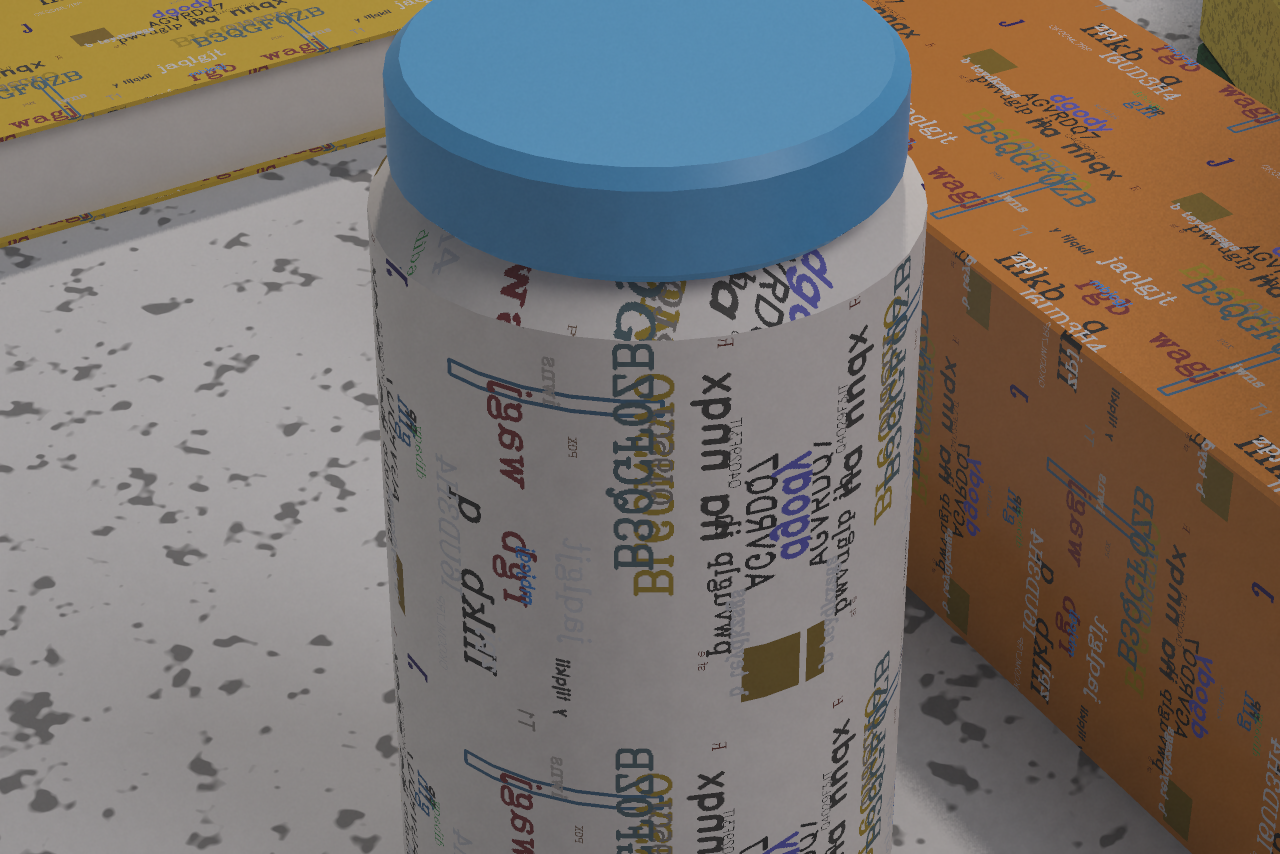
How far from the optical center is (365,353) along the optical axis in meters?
0.56

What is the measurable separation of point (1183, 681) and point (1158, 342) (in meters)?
0.05

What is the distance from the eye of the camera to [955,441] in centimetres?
47.3

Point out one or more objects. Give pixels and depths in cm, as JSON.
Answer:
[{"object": "jar", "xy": [647, 422], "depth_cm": 36.1}]

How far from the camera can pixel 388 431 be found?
15.31 inches

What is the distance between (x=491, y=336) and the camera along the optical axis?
360 millimetres

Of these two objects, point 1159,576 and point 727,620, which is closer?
point 727,620

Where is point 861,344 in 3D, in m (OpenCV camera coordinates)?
(0.026, -0.010, 0.368)

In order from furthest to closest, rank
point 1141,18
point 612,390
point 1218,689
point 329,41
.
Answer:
1. point 1141,18
2. point 329,41
3. point 1218,689
4. point 612,390

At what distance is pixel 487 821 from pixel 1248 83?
0.946 ft

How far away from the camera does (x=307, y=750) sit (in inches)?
18.34

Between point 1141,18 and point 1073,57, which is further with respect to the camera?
point 1141,18

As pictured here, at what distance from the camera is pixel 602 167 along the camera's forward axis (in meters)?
0.35

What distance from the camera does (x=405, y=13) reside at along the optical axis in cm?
62.5

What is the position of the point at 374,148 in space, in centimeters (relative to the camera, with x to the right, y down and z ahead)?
(-5.4, -5.6, 62.6)

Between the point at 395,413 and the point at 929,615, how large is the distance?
138 millimetres

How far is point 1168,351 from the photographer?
433mm

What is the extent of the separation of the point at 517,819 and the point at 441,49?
0.10 meters
